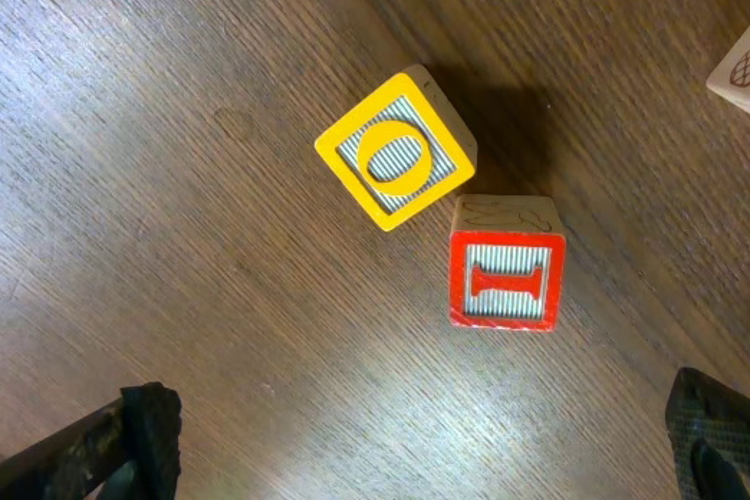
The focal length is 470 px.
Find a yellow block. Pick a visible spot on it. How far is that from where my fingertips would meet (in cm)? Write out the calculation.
Where the fingertips would meet: at (403, 407), depth ≈ 9.5 cm
Yellow block: at (410, 111), depth ≈ 11.2 cm
Ahead = object depth - fingertip depth = 11.2 - 9.5 = 1.7 cm
Right of the fingertips ≈ 0.1 cm
Down from the fingertips ≈ -6.5 cm
Straight-line distance = √(ahead² + right² + down²) = √(1.7² + 0.1² + (-6.5)²) = 6.7 cm
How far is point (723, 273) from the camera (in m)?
0.147
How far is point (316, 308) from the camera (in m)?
0.177
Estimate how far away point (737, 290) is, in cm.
14.8
